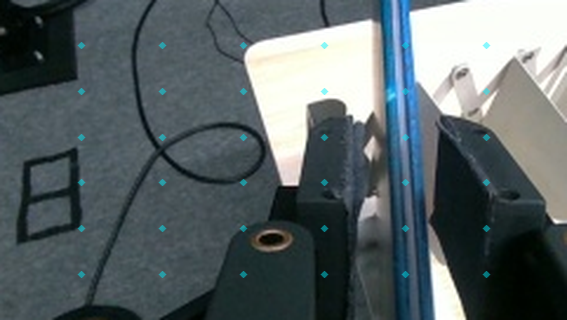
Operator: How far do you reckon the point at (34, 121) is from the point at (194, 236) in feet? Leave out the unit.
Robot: 1.7
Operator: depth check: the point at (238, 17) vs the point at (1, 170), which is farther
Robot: point at (238, 17)
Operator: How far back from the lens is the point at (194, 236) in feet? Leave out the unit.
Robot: 3.7
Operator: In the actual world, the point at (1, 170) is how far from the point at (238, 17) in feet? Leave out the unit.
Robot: 2.3
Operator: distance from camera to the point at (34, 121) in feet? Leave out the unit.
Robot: 4.3
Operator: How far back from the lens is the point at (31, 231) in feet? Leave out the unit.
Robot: 3.8
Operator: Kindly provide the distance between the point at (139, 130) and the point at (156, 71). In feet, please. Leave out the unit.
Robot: 0.6
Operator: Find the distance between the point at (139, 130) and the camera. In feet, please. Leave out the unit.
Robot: 4.2
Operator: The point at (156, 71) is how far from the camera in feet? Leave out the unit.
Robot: 4.6
